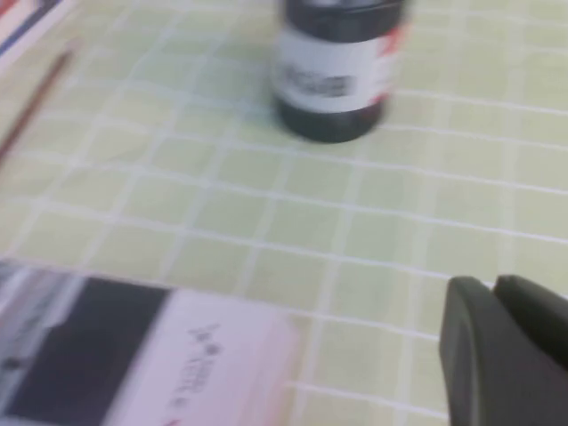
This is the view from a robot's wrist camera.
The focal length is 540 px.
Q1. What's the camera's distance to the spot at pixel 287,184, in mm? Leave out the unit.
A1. 349

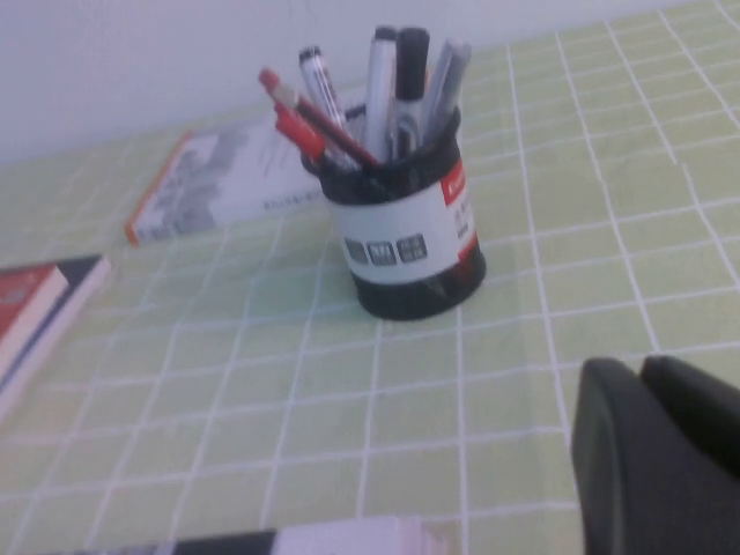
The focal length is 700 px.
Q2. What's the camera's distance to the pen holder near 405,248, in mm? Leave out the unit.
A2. 381

